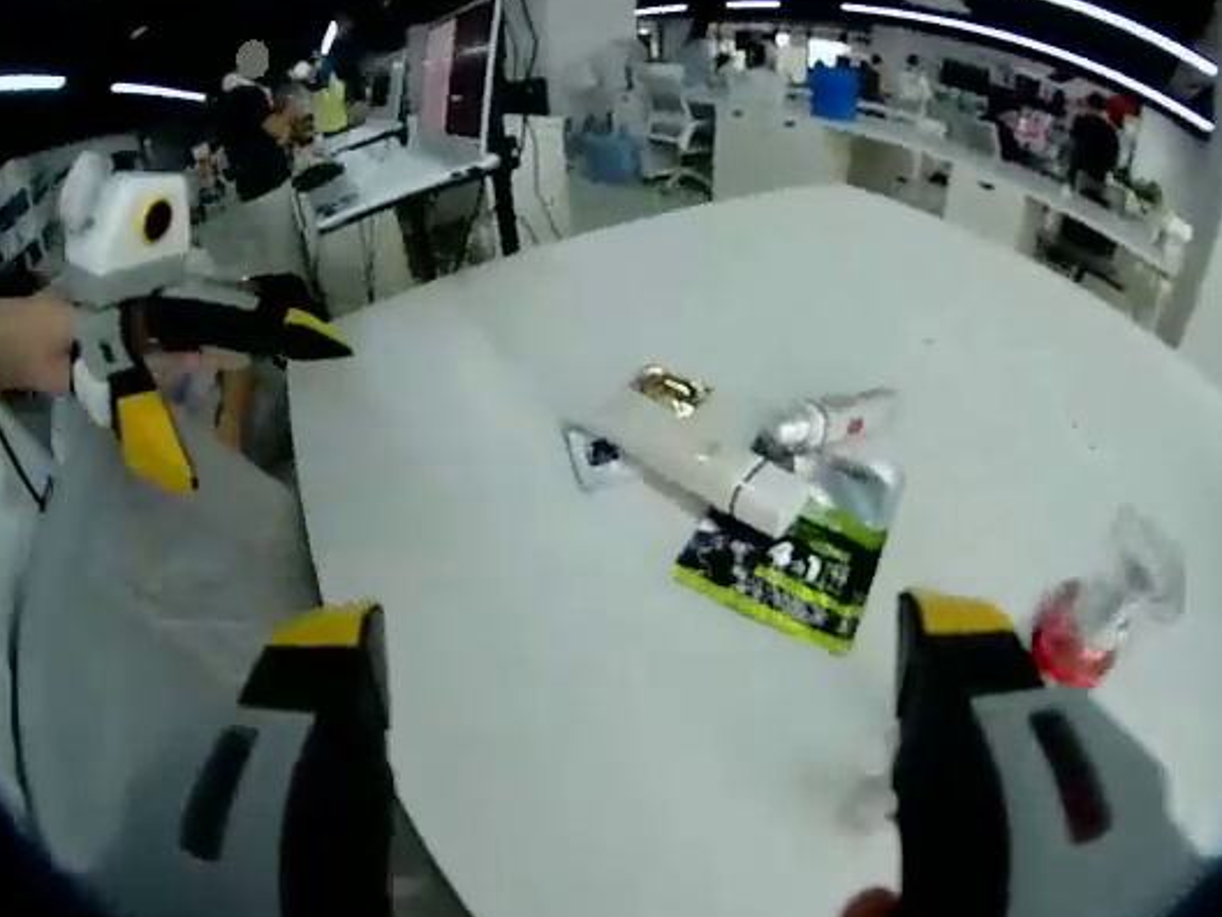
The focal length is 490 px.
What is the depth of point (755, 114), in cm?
251.2
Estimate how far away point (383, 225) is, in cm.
169.9
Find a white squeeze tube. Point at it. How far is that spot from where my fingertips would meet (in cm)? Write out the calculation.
Where the fingertips would meet: pixel (678, 586), depth ≈ 12.8 cm
White squeeze tube: pixel (739, 482), depth ≈ 28.9 cm
Forward = object depth − fingertip depth = 28.9 − 12.8 = 16.1 cm
Right of the fingertips ≈ 5.0 cm
Down from the fingertips ≈ 0.2 cm
Distance = √(forward² + right² + down²) = √(16.1² + 5.0² + 0.2²) = 16.9 cm
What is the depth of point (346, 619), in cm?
8.6
